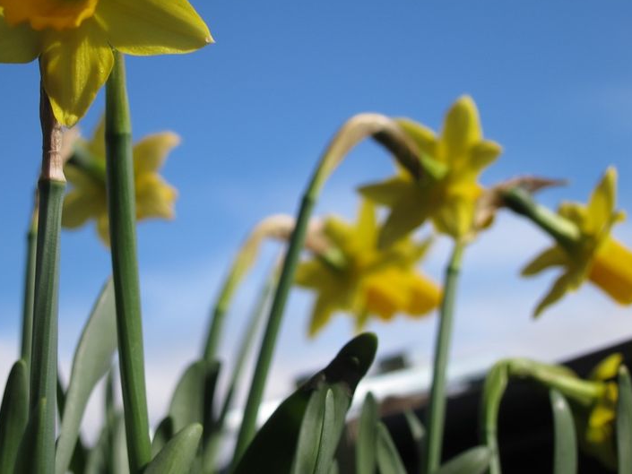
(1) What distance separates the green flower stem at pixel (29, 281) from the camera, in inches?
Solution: approximately 16.5 in
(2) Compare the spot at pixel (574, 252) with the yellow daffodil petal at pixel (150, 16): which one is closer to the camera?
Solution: the yellow daffodil petal at pixel (150, 16)
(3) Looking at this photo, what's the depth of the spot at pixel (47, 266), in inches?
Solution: approximately 12.7 in
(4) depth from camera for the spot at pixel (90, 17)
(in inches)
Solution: approximately 13.7 in
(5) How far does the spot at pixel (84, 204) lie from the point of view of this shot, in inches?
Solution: approximately 21.5 in
